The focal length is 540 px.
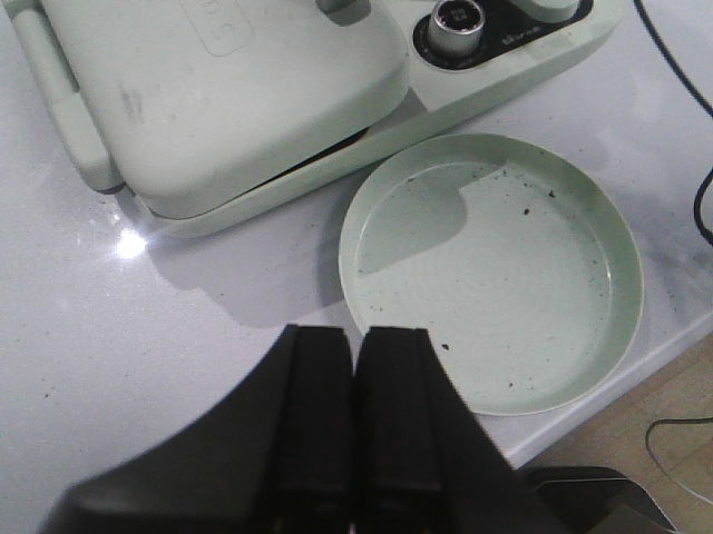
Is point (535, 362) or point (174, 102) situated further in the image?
point (535, 362)

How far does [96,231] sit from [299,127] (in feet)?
0.55

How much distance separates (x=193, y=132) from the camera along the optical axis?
0.27 meters

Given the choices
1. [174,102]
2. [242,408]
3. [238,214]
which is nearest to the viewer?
[242,408]

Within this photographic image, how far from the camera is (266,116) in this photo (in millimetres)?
276

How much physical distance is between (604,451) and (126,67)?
1067 millimetres

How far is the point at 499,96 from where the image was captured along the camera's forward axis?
36.2 centimetres

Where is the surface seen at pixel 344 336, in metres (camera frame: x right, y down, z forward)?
(-0.003, 0.019, 0.110)

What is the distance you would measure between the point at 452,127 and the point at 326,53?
0.454 feet

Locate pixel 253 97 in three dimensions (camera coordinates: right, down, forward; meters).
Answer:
(-0.053, -0.074, 0.279)

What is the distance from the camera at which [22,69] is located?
15.99 inches

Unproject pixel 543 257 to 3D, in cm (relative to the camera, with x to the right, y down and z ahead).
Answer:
(12.0, 1.0, 35.4)

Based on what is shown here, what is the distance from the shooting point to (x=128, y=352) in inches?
12.73

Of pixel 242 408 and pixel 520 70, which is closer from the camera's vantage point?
pixel 242 408

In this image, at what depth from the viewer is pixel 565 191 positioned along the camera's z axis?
0.37 meters

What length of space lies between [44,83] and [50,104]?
17 mm

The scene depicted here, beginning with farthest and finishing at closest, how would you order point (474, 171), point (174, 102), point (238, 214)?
point (474, 171), point (238, 214), point (174, 102)

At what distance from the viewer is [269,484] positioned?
0.220 feet

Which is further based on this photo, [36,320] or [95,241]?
[95,241]

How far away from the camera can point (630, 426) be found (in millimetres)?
1057

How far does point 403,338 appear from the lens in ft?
0.35

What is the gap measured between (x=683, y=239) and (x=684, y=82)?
13.7 cm

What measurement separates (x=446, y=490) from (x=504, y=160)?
13.17 inches
